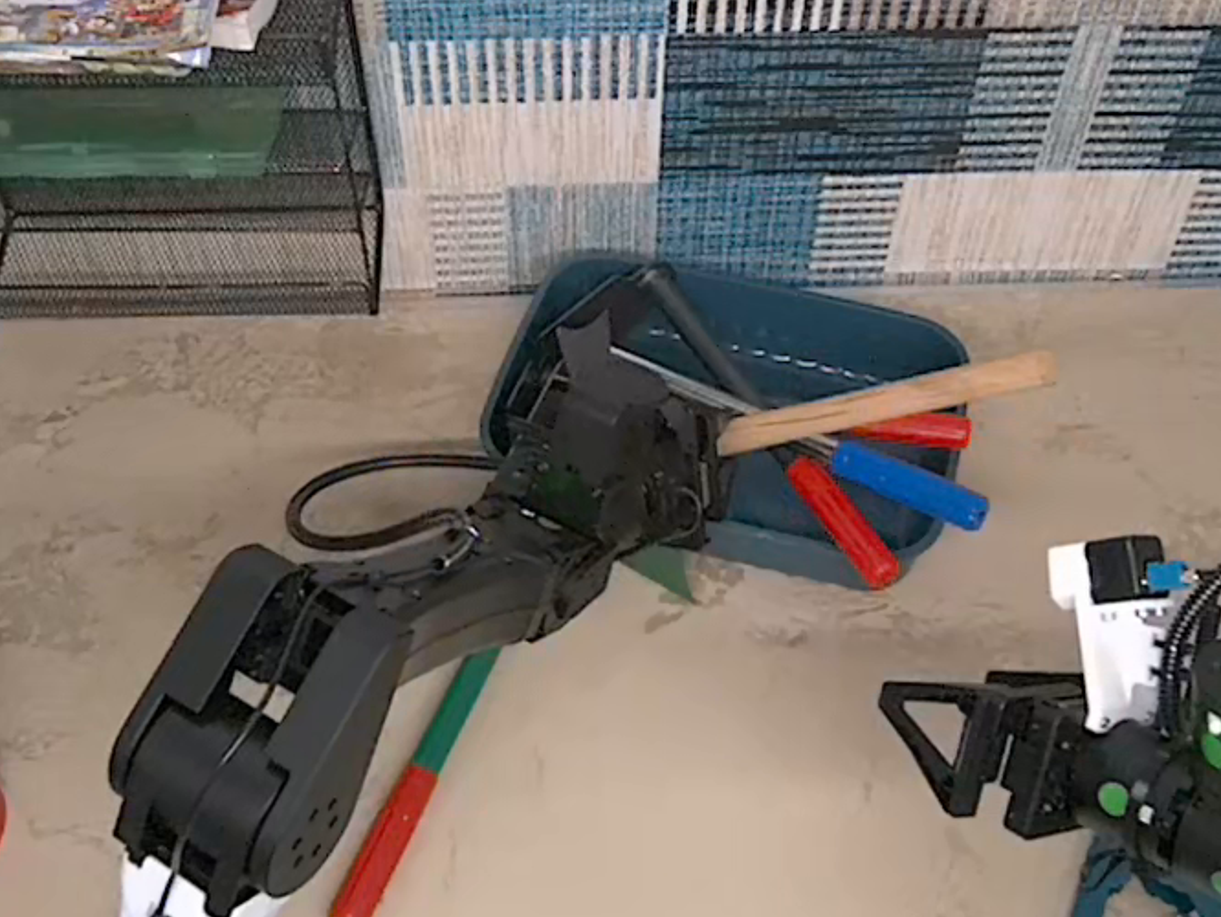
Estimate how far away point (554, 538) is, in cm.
80.3
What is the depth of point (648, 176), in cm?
117.9
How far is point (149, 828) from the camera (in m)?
0.599
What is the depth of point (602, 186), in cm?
119.1
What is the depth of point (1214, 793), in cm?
59.0
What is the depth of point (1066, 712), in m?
0.659
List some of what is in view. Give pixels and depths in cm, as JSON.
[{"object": "black wire shelf rack", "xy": [239, 186], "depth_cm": 117.3}, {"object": "green board on shelf", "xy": [158, 134], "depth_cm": 102.4}]
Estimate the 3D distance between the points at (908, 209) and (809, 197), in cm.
9.0
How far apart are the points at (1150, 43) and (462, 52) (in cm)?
53.7
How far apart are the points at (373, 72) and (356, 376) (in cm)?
25.7
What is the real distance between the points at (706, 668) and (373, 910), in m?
0.294
